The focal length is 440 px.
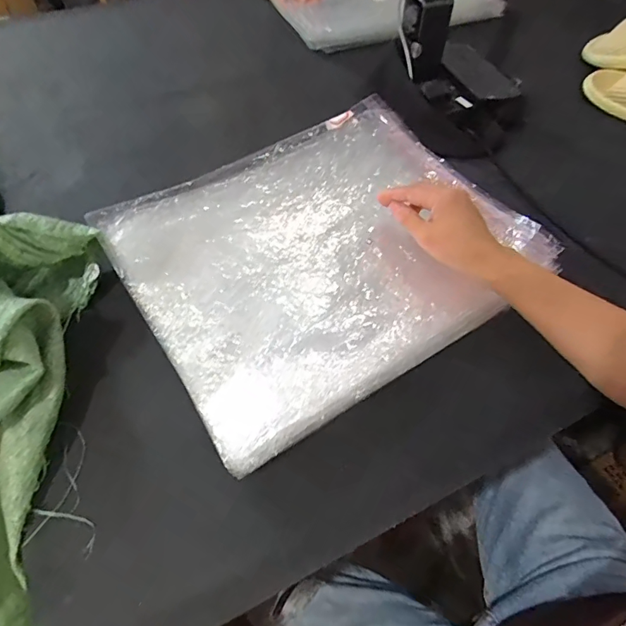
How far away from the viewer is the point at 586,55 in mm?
737

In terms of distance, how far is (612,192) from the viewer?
26.27 inches

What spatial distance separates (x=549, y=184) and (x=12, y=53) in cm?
92.5

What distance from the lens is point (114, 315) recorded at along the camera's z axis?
45.6cm

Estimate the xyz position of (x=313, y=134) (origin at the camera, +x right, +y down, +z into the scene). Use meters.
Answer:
(0.001, -0.223, 0.540)

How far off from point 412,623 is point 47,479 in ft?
1.407

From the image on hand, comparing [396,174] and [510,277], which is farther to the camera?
[396,174]

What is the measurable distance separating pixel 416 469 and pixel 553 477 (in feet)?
1.139

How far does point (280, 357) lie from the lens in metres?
0.402

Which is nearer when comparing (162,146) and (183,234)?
(183,234)

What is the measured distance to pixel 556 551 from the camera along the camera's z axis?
21.05 inches

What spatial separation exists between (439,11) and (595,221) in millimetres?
425

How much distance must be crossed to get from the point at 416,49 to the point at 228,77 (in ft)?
1.672

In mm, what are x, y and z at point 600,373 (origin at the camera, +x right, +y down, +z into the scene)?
(261, 55, 393)

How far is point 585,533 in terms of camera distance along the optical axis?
541 mm

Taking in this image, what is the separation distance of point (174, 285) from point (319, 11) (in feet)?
2.286

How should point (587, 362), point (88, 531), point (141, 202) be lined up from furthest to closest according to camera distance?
point (141, 202), point (587, 362), point (88, 531)

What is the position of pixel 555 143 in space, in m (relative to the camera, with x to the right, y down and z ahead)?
(0.361, -0.252, 0.634)

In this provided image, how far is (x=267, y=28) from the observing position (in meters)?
0.876

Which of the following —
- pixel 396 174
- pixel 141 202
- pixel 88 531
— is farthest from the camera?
pixel 396 174

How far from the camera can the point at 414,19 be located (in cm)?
57.5

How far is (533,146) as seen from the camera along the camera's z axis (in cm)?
63.4

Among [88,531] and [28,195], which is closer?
[88,531]
